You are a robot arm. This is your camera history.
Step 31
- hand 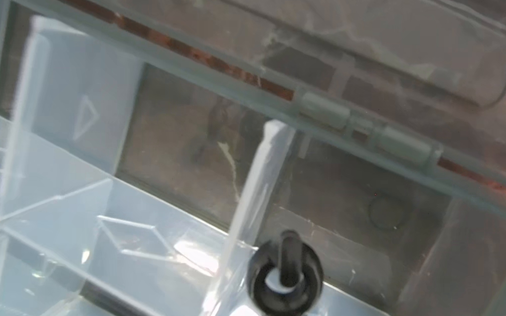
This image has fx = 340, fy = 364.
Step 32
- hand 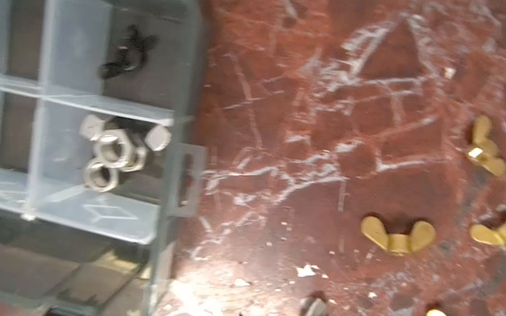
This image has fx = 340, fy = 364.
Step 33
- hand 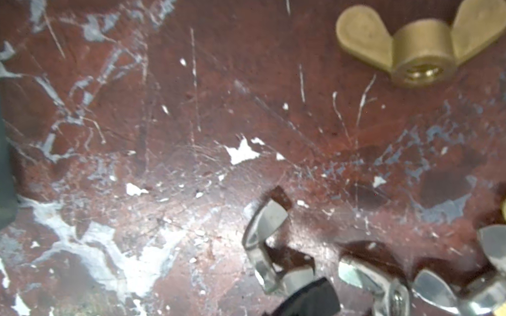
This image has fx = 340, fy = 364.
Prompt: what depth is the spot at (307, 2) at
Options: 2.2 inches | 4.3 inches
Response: 4.3 inches

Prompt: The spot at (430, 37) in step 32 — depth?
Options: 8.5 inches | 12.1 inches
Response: 8.5 inches

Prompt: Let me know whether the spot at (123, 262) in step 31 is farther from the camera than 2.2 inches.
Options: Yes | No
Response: Yes

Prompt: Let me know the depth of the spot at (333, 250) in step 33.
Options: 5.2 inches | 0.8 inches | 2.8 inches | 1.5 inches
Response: 5.2 inches

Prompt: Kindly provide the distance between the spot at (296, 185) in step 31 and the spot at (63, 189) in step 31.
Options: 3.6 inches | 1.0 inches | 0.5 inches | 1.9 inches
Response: 3.6 inches

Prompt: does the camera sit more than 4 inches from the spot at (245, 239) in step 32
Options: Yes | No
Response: Yes

